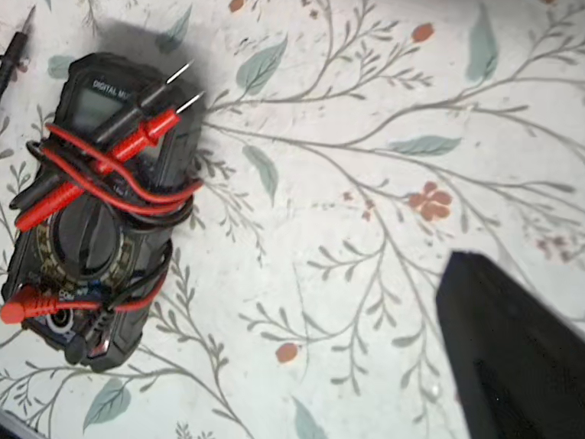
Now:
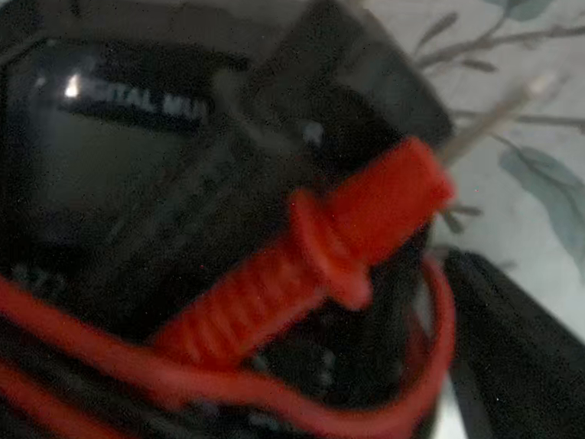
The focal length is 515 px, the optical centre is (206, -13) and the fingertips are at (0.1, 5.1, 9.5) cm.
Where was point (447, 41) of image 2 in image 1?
[224, 100]
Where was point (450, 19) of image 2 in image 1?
[226, 92]
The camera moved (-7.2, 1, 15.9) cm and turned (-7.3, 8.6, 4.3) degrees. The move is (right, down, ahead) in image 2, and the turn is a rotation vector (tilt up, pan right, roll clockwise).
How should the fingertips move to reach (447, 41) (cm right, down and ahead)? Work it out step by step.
Same point in image 1: (224, 100)
Lens distortion: small
Corrected for the turn = (224, 100) rotated by (7.3, -8.6, -4.3) degrees = (153, 34)
Disparity in x = 153 − 447 = -294 px
Pixels from centre = 153 − 206 = -53 px
Depth = (focal length × move right − pixels from centre × move ahead) ÷ disparity = (515 × (-7.2) − (-53) × 15.9) ÷ (-294) = (-3708 − (-842.7)) ÷ (-294) = -2865.3 ÷ (-294) = 9.7 cm
Right of the camera = (x − centre x) × depth ÷ focal length = (447 − 206) × 9.7 ÷ 515 = 4.5 cm
Down from the camera = (y − centre y) × depth ÷ focal length = (41 − (-13)) × 9.7 ÷ 515 = 1.0 cm
From the fingertips = (right, down, depth) − fingertips = (4.5, 1.0, 9.7) − (0.1, 5.1, 9.5) = (4.4, -4.1, 0.2) cm
Between the fingers? no
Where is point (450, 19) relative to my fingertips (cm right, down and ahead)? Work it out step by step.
Same point in image 1: (226, 92)
Lens distortion: small
Corrected for the turn = (226, 92) rotated by (7.3, -8.6, -4.3) degrees = (154, 26)
Disparity in x = 154 − 450 = -296 px
Pixels from centre = 154 − 206 = -52 px
Depth = (focal length × move right − pixels from centre × move ahead) ÷ disparity = (515 × (-7.2) − (-52) × 15.9) ÷ (-296) = (-3708 − (-826.8)) ÷ (-296) = -2881.2 ÷ (-296) = 9.7 cm
Right of the camera = (x − centre x) × depth ÷ focal length = (450 − 206) × 9.7 ÷ 515 = 4.6 cm
Down from the camera = (y − centre y) × depth ÷ focal length = (19 − (-13)) × 9.7 ÷ 515 = 0.6 cm
From the fingertips = (right, down, depth) − fingertips = (4.6, 0.6, 9.7) − (0.1, 5.1, 9.5) = (4.5, -4.5, 0.2) cm
Between the fingers? no
